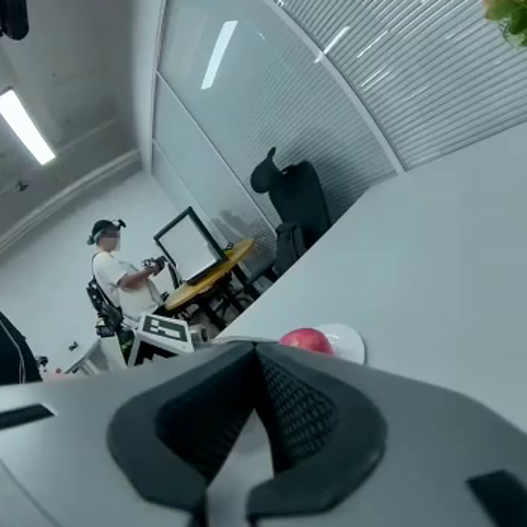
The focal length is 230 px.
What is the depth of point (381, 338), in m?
0.263
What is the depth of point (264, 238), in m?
2.031
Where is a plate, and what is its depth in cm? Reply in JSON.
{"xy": [345, 339], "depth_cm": 29.5}
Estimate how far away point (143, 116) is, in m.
2.342
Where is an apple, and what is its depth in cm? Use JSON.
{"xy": [309, 339], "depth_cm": 26.3}
